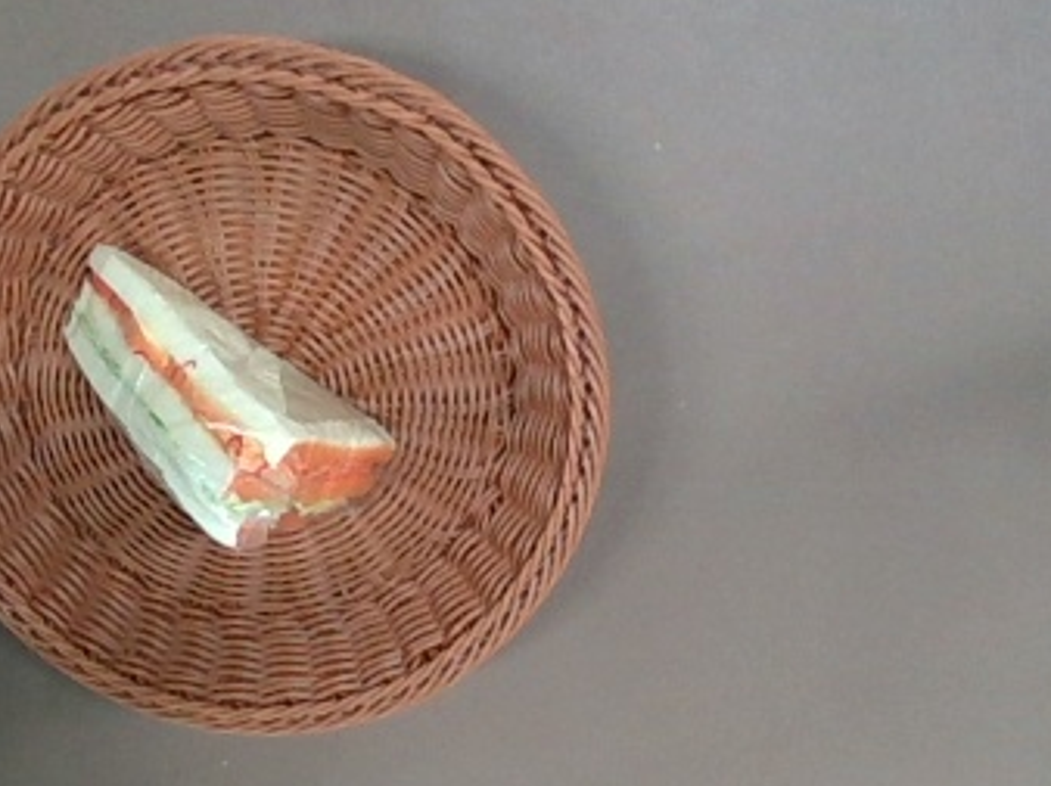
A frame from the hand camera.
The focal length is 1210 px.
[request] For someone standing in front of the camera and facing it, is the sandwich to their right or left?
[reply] right
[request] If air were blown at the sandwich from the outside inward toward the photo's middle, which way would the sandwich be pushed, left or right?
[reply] right
